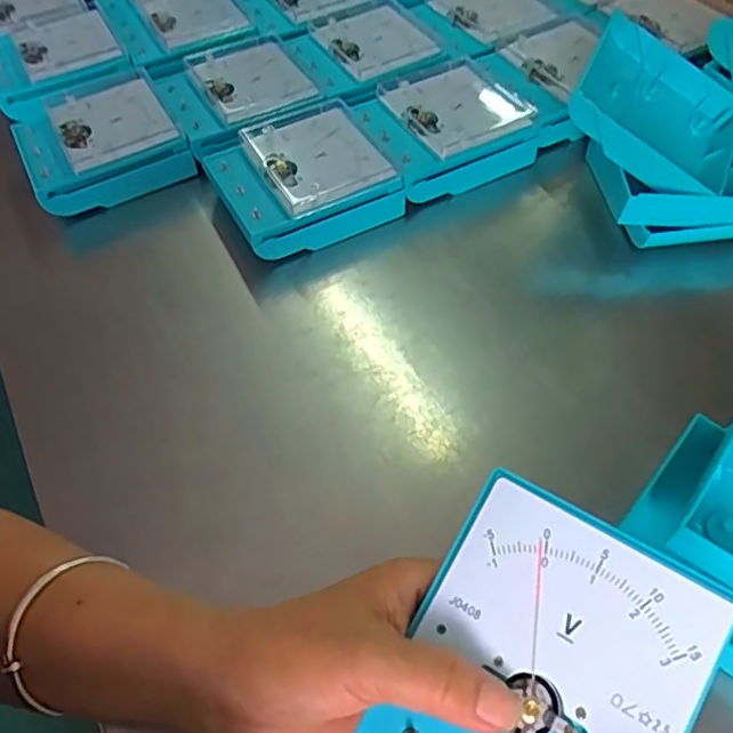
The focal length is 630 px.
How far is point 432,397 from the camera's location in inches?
14.48

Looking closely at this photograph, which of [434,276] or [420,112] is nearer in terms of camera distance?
[434,276]

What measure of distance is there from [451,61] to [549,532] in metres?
0.415

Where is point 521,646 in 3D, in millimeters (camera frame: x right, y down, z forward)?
(56, 101, 228)

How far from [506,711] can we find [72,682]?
168 mm

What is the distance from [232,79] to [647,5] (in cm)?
35.8

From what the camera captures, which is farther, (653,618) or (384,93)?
(384,93)

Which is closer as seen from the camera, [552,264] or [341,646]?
[341,646]

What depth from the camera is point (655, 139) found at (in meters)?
0.437

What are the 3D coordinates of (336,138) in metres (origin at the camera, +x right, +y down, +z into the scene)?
(-0.022, -0.163, 0.453)

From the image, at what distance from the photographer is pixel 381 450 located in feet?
1.139

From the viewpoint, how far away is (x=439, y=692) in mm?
211

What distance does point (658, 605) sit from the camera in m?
0.225

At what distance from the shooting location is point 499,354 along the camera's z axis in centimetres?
38.4

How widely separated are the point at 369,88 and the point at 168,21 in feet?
0.697

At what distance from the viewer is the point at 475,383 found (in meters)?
0.370

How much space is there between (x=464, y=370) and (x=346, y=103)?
0.250m

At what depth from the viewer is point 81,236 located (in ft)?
1.621

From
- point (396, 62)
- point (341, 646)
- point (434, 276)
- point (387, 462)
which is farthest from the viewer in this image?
point (396, 62)

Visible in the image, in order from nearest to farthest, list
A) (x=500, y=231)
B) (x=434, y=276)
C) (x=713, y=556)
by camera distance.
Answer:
1. (x=713, y=556)
2. (x=434, y=276)
3. (x=500, y=231)

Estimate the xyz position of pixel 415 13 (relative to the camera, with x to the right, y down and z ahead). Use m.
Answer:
(0.043, -0.316, 0.566)

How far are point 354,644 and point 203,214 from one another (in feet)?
1.194

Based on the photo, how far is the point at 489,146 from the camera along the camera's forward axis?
1.492 ft
